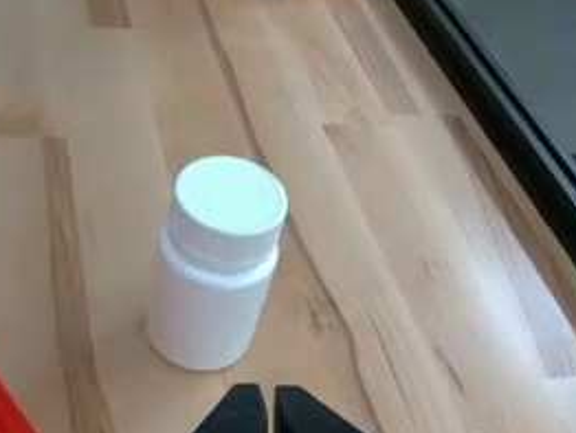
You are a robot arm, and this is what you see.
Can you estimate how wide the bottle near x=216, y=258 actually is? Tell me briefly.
Maybe 3.7 cm.

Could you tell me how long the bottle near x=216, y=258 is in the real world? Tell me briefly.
About 7.6 cm.

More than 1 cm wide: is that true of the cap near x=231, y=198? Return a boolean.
true

